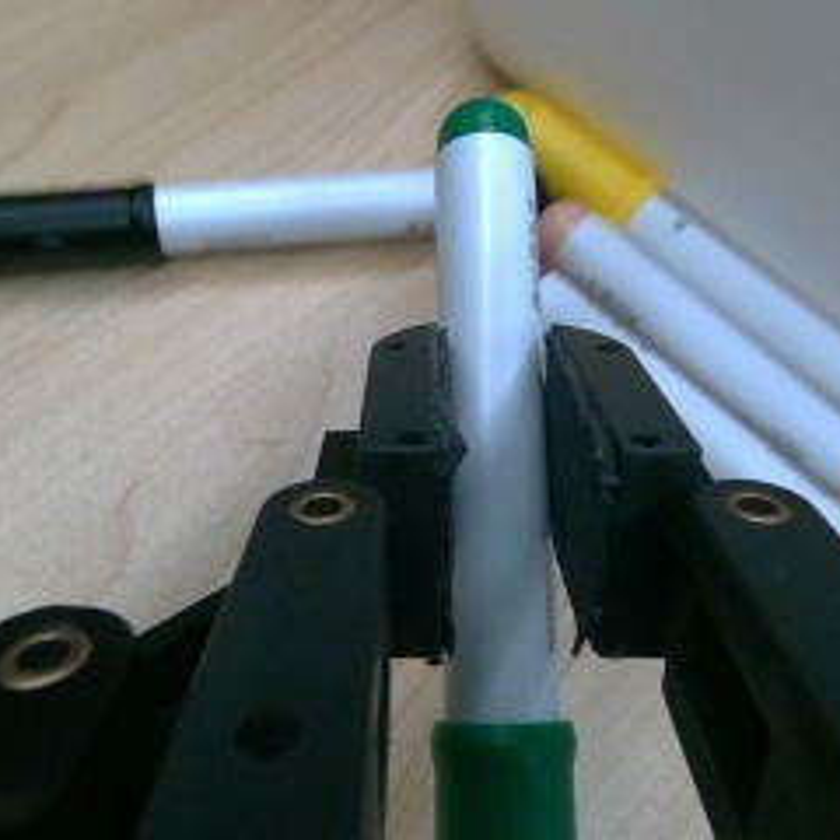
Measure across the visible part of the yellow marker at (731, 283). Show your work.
Real span ~ 1.3 cm
Opposite edges: (716, 305), (749, 260)
Span in pixels = sqrt((749 - 716)**2 + (305 - 260)**2) = 56 px
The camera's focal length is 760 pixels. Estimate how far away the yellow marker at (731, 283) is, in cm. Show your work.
Distance = focal length * real span / span in pixels = 760 * 1.3 / 56 = 17.6 cm
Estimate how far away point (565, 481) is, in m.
0.098
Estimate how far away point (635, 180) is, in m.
0.180
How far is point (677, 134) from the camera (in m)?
0.169
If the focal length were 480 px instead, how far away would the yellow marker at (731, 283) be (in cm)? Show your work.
Distance = focal length * real span / span in pixels = 480 * 1.3 / 56 = 11.1 cm
